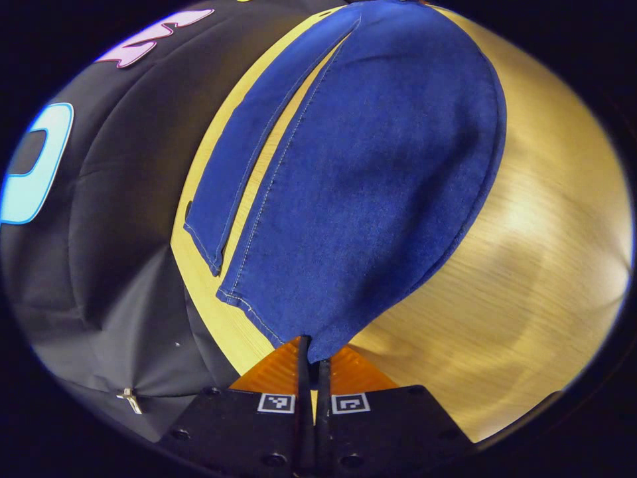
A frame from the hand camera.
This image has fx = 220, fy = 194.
**Of the two, point column 283, row 140 and the jeans located at column 356, row 173, which one is farther back?
A) point column 283, row 140 B) the jeans located at column 356, row 173**
A)

**I need to know which is nearer the camera, point column 168, row 303 or point column 199, row 123.
A) point column 168, row 303 B) point column 199, row 123**
B)

**How far would I have to move to get from the jeans located at column 356, row 173 to point column 392, row 274 in a straight line?
A) 14.1 centimetres B) 4.2 centimetres C) 7.7 centimetres**
C)

**Camera-to-point column 433, row 117 range?
A) 18.6 centimetres B) 9.8 centimetres**
B)

**Which of these is closer to the viewer: point column 183, row 159 or point column 309, row 204?
A) point column 183, row 159 B) point column 309, row 204**
B)

**Say the depth of point column 392, row 274.
A) 19.9 centimetres B) 10.9 centimetres C) 36.3 centimetres**
B)

